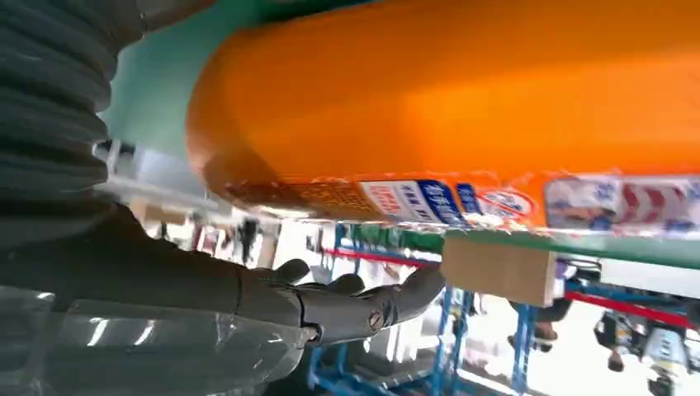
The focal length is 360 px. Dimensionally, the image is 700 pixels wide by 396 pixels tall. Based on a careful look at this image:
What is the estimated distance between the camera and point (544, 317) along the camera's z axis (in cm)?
266.4

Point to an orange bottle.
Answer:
[461,99]

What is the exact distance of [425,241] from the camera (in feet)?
9.647
